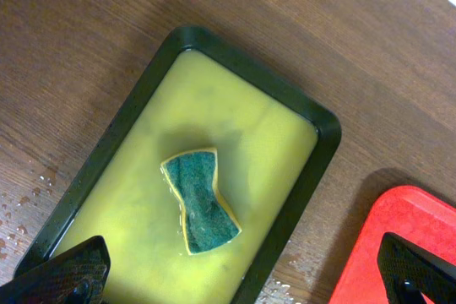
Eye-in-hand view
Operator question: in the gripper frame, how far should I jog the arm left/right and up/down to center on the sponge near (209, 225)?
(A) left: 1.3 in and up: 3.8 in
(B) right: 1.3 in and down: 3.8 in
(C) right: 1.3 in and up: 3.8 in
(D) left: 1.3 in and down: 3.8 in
D
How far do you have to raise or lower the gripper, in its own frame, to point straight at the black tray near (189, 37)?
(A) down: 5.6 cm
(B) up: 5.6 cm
B
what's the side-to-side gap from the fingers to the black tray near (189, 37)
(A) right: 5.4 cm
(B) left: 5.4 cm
B
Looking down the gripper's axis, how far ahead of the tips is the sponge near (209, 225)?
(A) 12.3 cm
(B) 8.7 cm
A
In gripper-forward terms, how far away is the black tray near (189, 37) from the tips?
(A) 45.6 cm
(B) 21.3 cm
B
